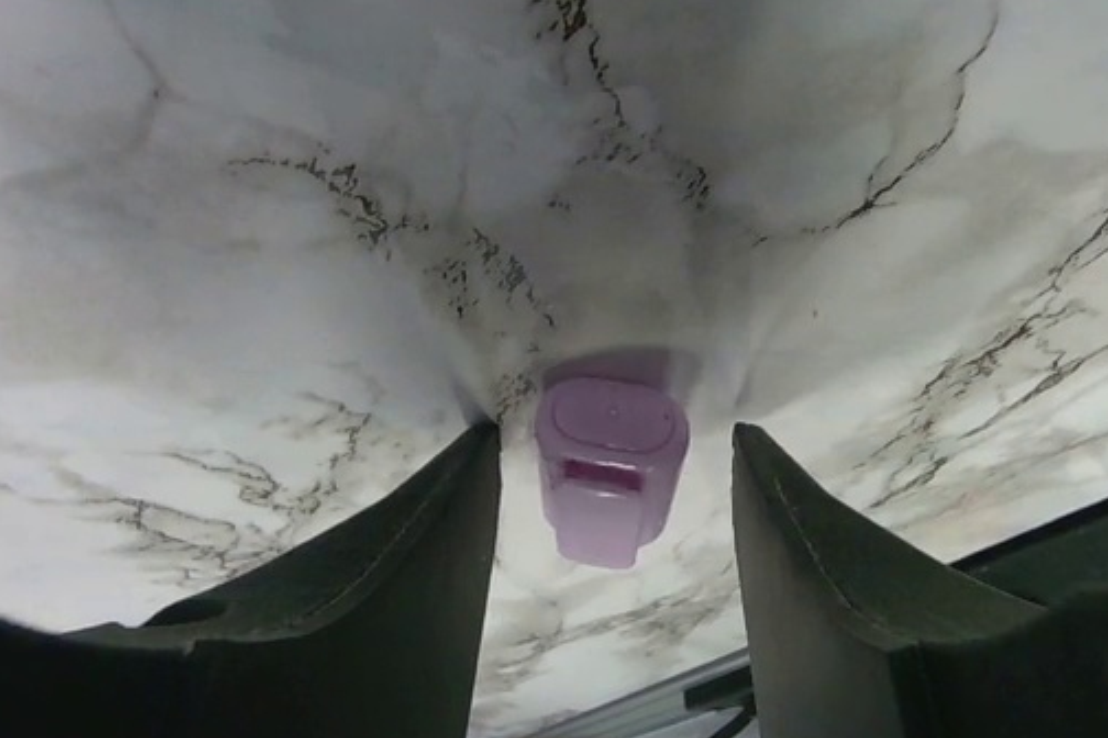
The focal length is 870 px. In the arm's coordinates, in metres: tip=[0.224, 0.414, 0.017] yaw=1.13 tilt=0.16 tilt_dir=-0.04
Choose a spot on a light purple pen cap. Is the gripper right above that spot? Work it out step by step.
Light purple pen cap: at (607, 460)
Where the gripper would land: (614, 450)
Gap right in the image ≈ -0.001 m
Gap up in the image ≈ 0.015 m
Image right, in the arm's axes = (cos(yaw), sin(yaw)) = (cos(1.13), sin(1.13)) = (0.427, 0.904)
Image up, in the arm's axes = (-sin(yaw), cos(yaw)) = (-0.904, 0.427)
Move = gap right × image right + gap up × image up = -0.001 × (0.427, 0.904) + 0.015 × (-0.904, 0.427) = (-0.014, 0.006) m
Target = tip + move = (0.224, 0.414) + (-0.014, 0.006) = (0.210, 0.420) m
Distance to move = √((-0.014)² + 0.006²) = 0.015 m
Lined up (within 0.02 m)? 0.015 < 0.02, so yes
